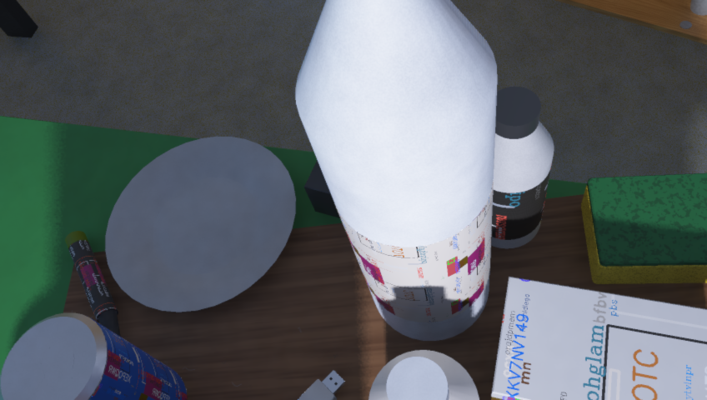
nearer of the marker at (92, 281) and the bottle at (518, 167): The bottle.
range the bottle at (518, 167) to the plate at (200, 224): 27.8 centimetres.
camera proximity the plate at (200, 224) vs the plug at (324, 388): The plug.
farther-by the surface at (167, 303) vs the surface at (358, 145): 23.2 centimetres.
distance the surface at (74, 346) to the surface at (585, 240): 35.7 centimetres.
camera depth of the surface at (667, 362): 32.6 centimetres.
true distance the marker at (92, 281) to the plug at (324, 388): 21.6 centimetres.
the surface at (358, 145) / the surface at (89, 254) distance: 36.0 centimetres.
